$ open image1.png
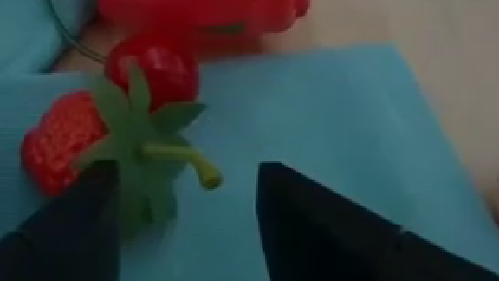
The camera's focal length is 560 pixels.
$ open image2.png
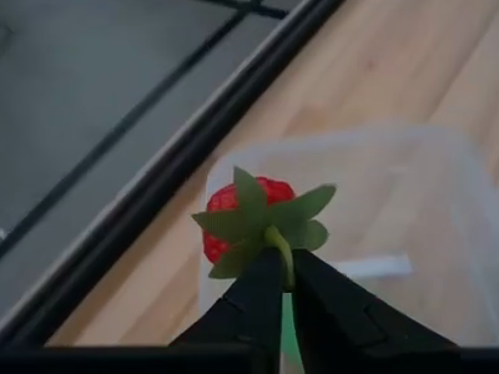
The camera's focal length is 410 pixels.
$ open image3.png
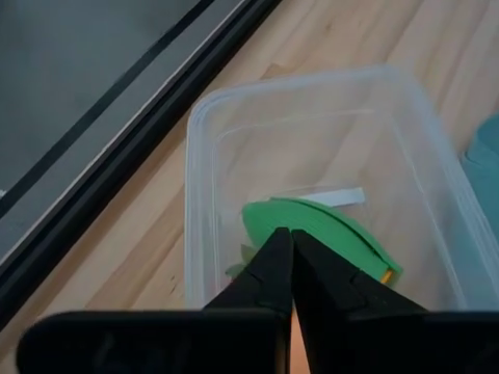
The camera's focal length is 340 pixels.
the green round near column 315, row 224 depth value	17.0 centimetres
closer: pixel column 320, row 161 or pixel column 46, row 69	Pixel column 320, row 161
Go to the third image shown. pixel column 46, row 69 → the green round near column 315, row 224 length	187.4 centimetres
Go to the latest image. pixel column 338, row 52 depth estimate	31.1 centimetres
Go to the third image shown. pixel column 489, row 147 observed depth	23.5 centimetres
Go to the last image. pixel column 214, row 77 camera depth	30.7 centimetres
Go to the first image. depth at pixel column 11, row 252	6.7 centimetres
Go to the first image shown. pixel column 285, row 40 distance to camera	18.3 centimetres
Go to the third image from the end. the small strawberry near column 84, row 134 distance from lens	12.6 centimetres
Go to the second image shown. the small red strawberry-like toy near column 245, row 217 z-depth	12.3 centimetres
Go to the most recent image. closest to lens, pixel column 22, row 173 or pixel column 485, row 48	Pixel column 485, row 48
